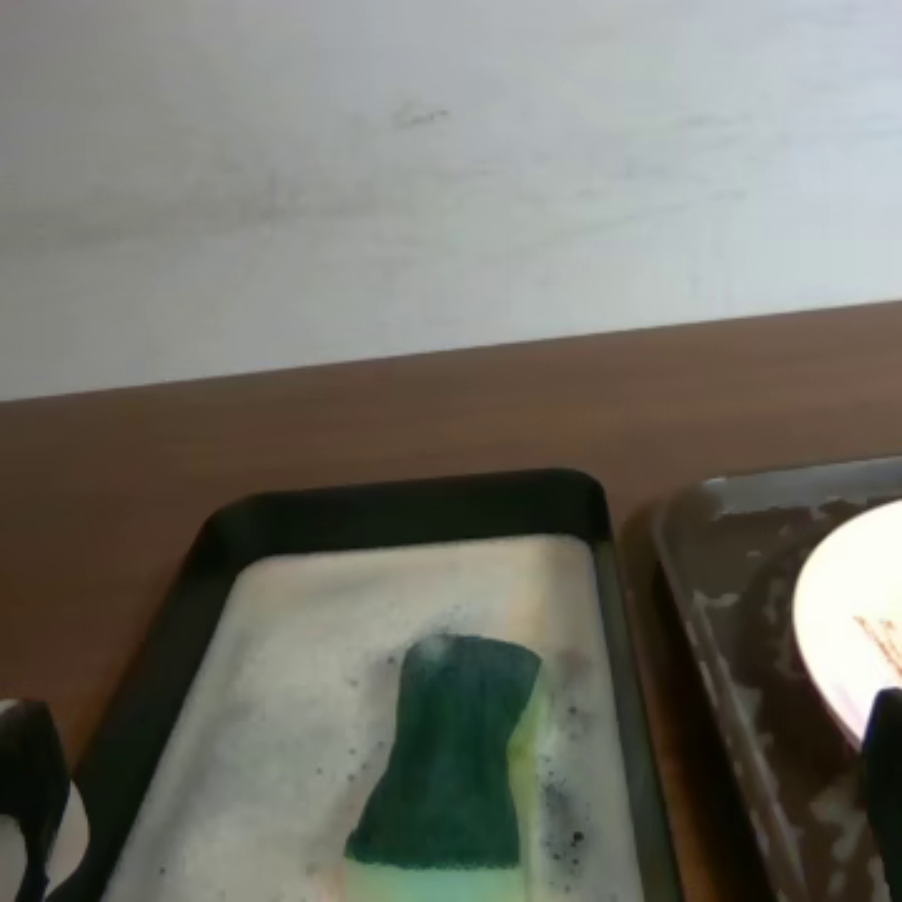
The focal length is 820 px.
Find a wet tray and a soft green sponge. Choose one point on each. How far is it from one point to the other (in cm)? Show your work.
Wet tray: at (742, 527), depth ≈ 38.9 cm
Soft green sponge: at (442, 840), depth ≈ 23.4 cm
Gap in the image plane ≈ 15.9 cm
Depth gap = 38.9 − 23.4 = 15.5 cm
Distance = √(gap in the image plane² + depth gap²) = √(15.9² + 15.5²) = 22.2 cm
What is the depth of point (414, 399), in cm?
56.1
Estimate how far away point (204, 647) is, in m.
0.354
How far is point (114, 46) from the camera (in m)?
0.524
